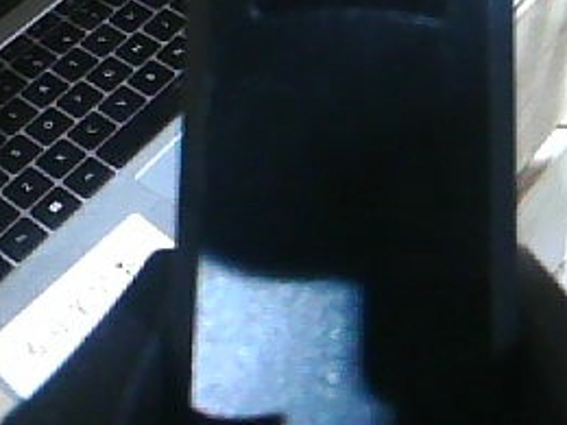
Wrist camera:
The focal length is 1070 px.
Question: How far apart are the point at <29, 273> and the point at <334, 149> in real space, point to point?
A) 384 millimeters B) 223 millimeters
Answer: A)

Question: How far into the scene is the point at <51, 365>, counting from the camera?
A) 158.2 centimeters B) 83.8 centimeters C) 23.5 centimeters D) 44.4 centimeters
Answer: D)

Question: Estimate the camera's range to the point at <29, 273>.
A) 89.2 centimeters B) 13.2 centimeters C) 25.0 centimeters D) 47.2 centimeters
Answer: D)

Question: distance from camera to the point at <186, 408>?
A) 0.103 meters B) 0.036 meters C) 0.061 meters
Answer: A)

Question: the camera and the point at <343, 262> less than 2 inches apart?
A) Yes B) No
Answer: B)

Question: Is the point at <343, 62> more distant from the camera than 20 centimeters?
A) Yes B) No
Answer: B)

